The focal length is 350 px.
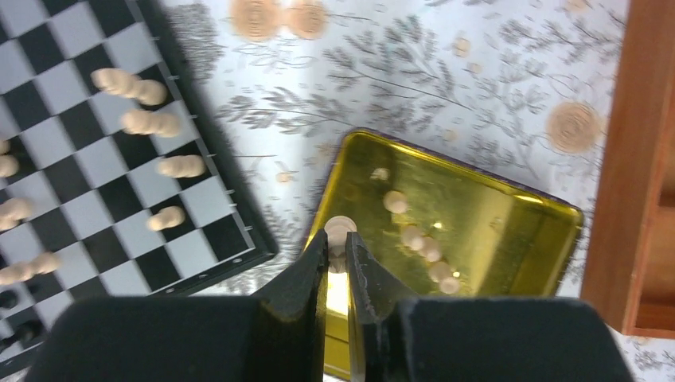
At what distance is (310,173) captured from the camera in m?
0.28

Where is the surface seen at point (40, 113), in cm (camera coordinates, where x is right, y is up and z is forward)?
(-23.4, 6.4, 26.5)

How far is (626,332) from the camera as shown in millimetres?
234

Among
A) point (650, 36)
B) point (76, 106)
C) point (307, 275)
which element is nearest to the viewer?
point (307, 275)

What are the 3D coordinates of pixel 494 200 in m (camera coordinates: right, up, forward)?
(0.122, -0.005, 0.272)

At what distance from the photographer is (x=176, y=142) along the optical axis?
0.26 m

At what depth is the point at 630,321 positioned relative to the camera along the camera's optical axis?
23.3cm

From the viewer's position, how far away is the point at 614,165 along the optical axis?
0.835 ft

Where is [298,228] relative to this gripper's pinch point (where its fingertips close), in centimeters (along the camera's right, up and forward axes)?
(-3.4, -0.9, 13.6)

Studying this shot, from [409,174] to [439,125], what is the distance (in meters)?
0.04

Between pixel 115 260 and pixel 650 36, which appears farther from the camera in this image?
pixel 115 260

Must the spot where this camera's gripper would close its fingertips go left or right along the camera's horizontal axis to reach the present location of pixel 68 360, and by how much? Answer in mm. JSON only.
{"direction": "left", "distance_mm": 23}

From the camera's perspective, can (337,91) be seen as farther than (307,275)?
Yes

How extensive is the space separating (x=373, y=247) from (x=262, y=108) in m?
0.14

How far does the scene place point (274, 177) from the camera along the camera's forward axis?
28.1cm

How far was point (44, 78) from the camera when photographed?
26.2 cm

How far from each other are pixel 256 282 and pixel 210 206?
0.248 feet

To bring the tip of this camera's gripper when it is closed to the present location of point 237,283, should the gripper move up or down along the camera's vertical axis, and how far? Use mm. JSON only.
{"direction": "down", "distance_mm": 58}

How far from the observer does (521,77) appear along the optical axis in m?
0.26

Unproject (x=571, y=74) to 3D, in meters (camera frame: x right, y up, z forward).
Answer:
(0.177, 0.093, 0.262)

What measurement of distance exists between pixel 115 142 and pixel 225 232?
110 millimetres

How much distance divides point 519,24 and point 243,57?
0.21 metres

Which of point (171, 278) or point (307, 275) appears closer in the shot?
point (307, 275)

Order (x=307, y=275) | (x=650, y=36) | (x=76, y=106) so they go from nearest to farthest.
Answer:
(x=307, y=275)
(x=650, y=36)
(x=76, y=106)

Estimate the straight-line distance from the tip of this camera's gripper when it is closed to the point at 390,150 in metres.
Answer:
0.14

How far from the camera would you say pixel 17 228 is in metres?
0.28

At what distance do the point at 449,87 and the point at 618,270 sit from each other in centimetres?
17.9
